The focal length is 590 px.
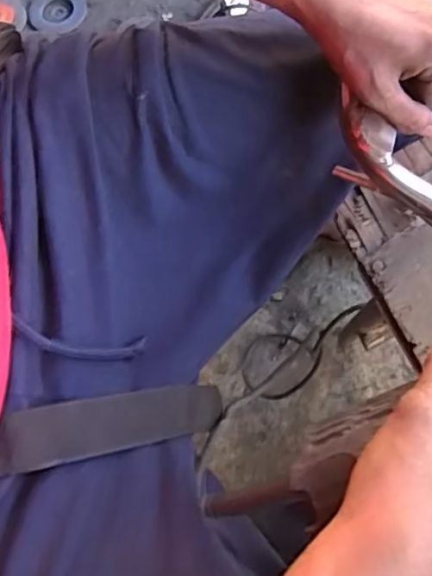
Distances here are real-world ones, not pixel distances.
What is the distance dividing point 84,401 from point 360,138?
0.23 meters

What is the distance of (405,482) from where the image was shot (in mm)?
273

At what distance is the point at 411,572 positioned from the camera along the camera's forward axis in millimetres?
267

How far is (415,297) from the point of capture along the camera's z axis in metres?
0.46

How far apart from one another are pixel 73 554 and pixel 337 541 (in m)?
0.15

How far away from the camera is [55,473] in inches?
14.78

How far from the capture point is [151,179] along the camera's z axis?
39.9 cm

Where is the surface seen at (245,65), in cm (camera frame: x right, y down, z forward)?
(2.0, -15.6, 38.8)

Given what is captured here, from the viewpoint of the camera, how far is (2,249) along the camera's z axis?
0.36 m

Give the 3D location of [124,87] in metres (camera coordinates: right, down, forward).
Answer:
(-0.060, -0.136, 0.385)

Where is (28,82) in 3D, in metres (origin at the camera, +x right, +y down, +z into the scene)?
(-0.122, -0.139, 0.389)

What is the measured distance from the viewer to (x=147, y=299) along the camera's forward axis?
407 mm

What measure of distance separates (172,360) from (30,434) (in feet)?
0.29

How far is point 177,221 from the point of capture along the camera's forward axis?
409 millimetres

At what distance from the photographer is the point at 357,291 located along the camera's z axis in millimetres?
856
